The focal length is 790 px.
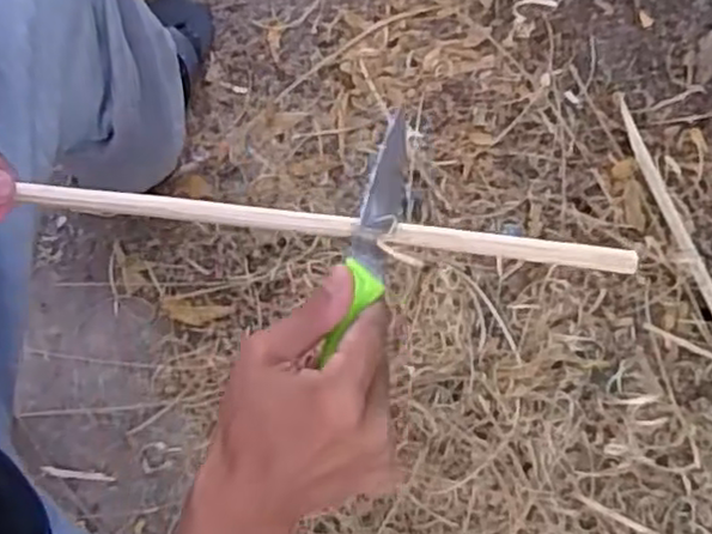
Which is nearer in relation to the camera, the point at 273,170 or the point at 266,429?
the point at 266,429

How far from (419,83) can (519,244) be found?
62.3cm

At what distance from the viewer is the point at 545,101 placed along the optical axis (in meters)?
0.99

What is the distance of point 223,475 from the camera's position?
15.27 inches

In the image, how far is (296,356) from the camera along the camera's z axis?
0.39 meters

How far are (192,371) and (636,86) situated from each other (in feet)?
2.09

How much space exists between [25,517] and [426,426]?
21.47 inches

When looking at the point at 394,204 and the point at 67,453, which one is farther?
the point at 394,204

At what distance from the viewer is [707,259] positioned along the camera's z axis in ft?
3.19

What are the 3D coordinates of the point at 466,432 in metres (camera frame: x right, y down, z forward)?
(0.121, 0.182, 0.880)

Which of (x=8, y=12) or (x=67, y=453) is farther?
(x=67, y=453)

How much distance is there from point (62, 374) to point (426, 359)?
40.2cm

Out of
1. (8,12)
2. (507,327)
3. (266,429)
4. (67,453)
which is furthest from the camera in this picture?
(507,327)

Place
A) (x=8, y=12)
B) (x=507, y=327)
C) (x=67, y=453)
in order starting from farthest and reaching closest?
1. (x=507, y=327)
2. (x=67, y=453)
3. (x=8, y=12)

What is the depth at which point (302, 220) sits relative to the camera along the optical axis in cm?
40.8

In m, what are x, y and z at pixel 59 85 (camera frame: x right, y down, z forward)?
(-0.192, -0.118, 0.505)

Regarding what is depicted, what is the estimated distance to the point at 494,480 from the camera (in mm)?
860

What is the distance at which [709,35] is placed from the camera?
0.98m

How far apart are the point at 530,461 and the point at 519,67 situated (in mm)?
476

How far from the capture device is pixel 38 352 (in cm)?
85.6

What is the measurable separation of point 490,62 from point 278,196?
31.5cm

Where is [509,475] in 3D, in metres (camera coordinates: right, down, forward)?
(0.164, 0.224, 0.859)

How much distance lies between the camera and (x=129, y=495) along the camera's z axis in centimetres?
83.2
